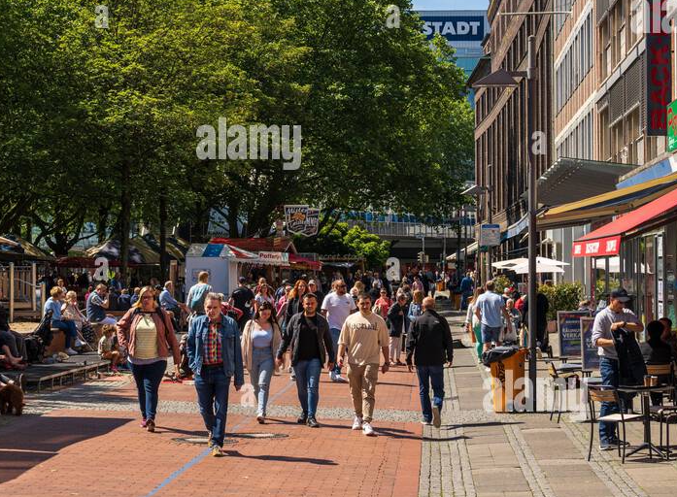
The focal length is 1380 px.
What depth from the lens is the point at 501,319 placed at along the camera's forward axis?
1057 inches

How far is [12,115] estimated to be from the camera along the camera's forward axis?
36698 mm

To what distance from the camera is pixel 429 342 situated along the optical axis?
17553 mm

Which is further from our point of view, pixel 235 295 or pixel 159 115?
pixel 159 115

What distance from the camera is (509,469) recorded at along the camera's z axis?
14.3 metres

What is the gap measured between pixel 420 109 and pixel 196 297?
120 feet

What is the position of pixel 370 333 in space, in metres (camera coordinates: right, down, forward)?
(0.39, 1.05, 17.19)

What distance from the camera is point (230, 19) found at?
45.7 meters

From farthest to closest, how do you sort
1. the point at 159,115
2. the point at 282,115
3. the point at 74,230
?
the point at 74,230 > the point at 282,115 > the point at 159,115

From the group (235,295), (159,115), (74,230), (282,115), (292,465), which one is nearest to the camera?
(292,465)

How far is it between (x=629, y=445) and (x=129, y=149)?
2534cm

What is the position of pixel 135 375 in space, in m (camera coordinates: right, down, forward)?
(-2.42, 1.51, 16.39)

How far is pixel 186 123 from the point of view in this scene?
128 ft

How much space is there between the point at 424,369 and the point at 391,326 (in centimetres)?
1553

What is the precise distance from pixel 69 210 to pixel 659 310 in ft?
104

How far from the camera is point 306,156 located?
55645mm

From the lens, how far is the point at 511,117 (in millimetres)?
77800

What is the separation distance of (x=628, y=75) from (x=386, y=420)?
20.1 m

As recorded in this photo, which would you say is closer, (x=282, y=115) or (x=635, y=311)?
(x=635, y=311)

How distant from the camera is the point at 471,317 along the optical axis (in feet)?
102

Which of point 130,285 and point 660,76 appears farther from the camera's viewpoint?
point 130,285

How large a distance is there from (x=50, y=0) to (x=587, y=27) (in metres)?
17.9

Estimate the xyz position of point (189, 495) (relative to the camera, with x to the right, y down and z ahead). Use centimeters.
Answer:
(-127, 211, 1183)
